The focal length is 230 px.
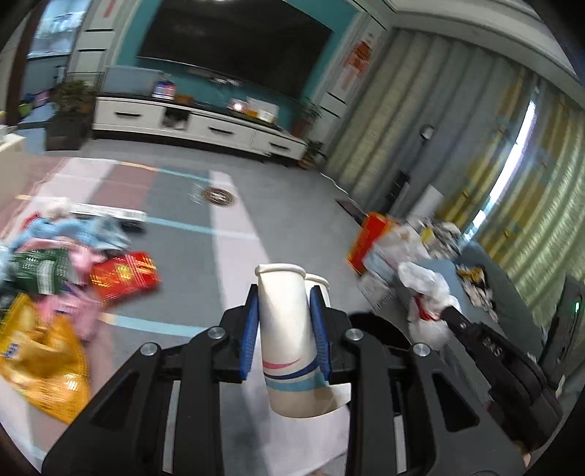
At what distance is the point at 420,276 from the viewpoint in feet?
0.70

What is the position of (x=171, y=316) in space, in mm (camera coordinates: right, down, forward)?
(-147, 105, 252)

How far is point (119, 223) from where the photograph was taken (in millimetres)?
296

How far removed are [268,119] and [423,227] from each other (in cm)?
173.4

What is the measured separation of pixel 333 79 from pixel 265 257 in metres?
2.51

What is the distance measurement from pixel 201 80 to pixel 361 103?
6.110 feet

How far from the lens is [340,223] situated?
5.865 ft

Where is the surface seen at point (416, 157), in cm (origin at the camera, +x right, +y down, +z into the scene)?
(124.4, -73.6, 176.1)

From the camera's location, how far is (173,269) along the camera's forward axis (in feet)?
1.02

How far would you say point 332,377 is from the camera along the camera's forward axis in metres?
0.07

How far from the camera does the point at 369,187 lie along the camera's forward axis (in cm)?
229.0

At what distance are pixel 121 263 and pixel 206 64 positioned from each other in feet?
6.67

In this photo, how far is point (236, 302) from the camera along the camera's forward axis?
31.7cm

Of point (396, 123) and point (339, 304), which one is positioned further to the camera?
point (396, 123)

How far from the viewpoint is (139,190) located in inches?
16.16

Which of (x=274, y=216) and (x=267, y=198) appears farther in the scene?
(x=267, y=198)

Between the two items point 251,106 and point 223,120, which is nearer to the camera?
point 223,120

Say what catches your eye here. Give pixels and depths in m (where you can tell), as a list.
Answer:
- red packet (124, 272): 0.237 m
- TV cabinet (190, 122): 1.578 m
- white paper cup (287, 341): 0.102 m
- yellow bag (40, 362)
